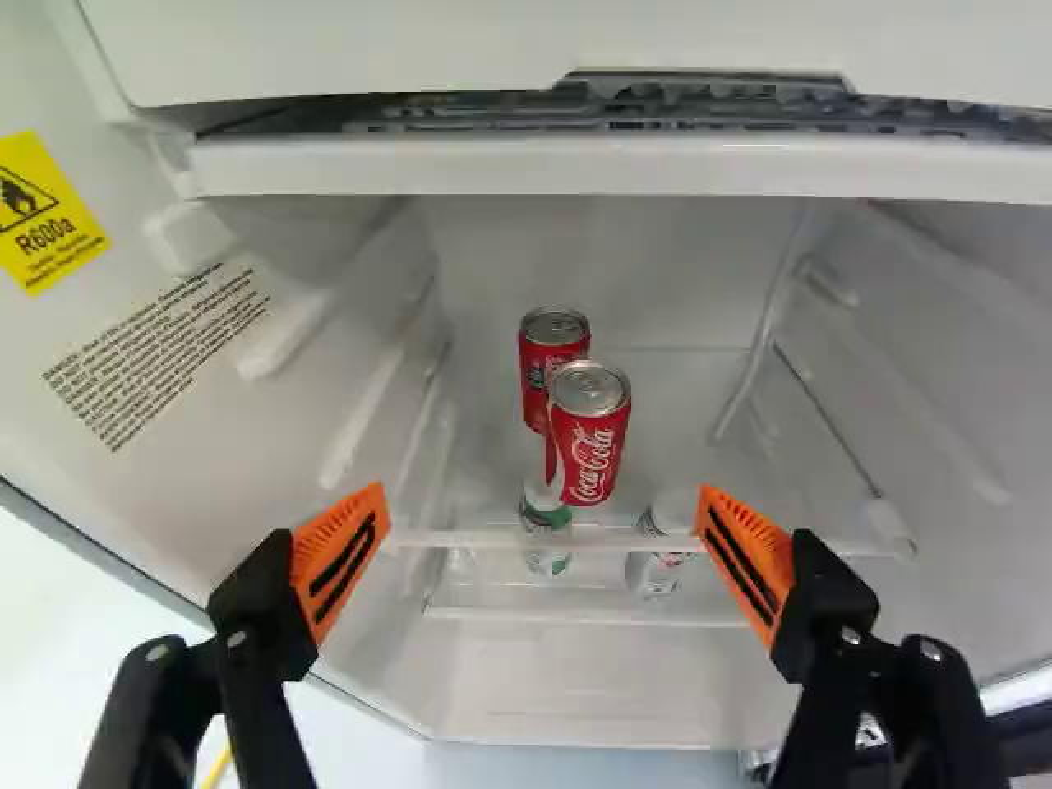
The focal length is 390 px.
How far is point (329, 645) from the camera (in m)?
0.243
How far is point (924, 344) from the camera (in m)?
0.268
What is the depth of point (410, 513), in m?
0.345
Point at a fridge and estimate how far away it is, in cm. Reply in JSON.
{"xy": [753, 209], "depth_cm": 37.3}
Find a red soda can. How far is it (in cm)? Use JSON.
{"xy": [589, 398], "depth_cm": 25.0}
